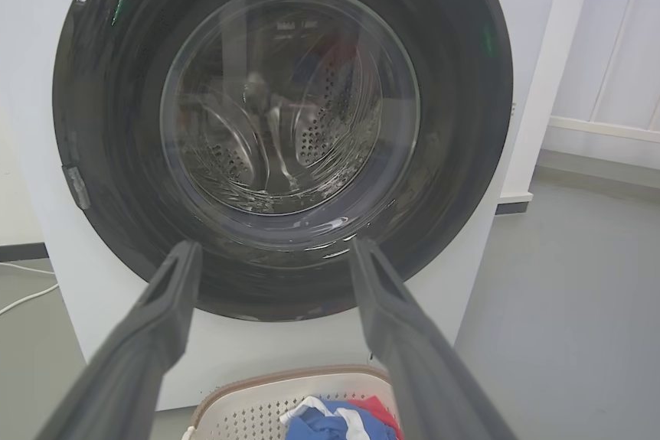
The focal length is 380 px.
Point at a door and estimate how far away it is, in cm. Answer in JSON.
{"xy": [112, 112], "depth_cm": 37.6}
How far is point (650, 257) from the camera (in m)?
1.066
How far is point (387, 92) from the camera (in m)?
0.447
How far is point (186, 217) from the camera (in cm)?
46.3
